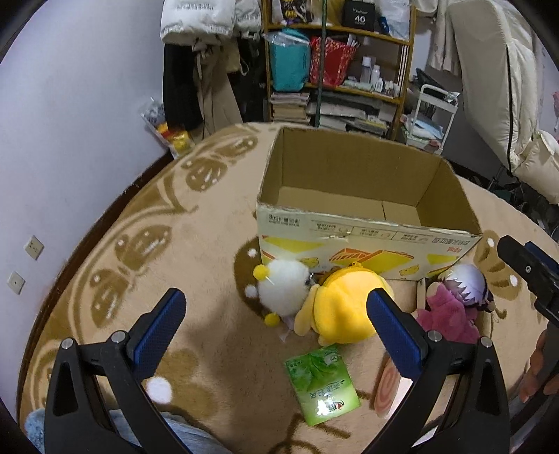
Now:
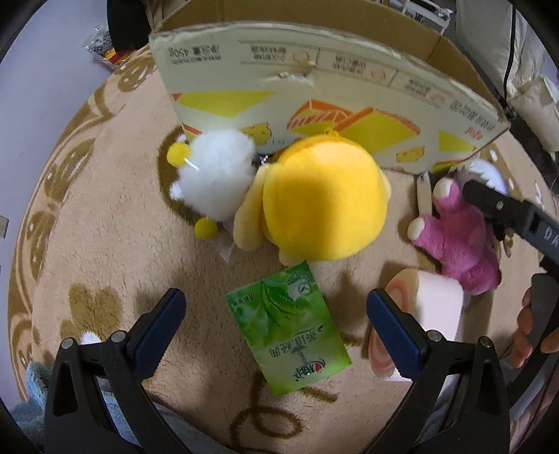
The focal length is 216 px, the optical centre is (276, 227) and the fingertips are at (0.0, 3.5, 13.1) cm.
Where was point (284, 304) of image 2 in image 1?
[321, 367]
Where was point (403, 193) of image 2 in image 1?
[406, 294]
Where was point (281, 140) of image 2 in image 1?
[324, 266]
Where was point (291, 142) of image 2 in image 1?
[330, 268]
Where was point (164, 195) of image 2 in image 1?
[240, 292]
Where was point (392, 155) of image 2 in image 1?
[396, 272]
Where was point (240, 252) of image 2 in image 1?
[294, 336]
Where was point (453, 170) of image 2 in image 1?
[442, 274]
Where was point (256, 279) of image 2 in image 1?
[303, 353]
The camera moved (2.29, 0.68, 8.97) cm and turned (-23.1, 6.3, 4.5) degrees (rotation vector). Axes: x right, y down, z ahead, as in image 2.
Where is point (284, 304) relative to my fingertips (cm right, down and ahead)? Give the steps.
Same point in image 1: (321, 367)
Lens distortion: too large to triangulate
Estimated depth ≈ 11.2 cm
Right of the camera ≈ 0.4 cm
Down from the camera ≈ 4.2 cm
Offset = (right, down, depth) − fingertips = (0.4, 4.2, 11.2) − (0.0, 3.5, 13.1) = (0.4, 0.7, -1.9) cm
Would the fingertips close on that exact spot? yes
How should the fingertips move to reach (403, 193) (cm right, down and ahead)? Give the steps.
Same point in image 1: (406, 294)
Lens distortion: too large to triangulate
Estimated depth ≈ 17.1 cm
Right of the camera ≈ 11.7 cm
Down from the camera ≈ -3.2 cm
Offset = (right, down, depth) − fingertips = (11.7, -3.2, 17.1) − (0.0, 3.5, 13.1) = (11.7, -6.7, 4.0) cm
Would the fingertips close on that exact spot? no
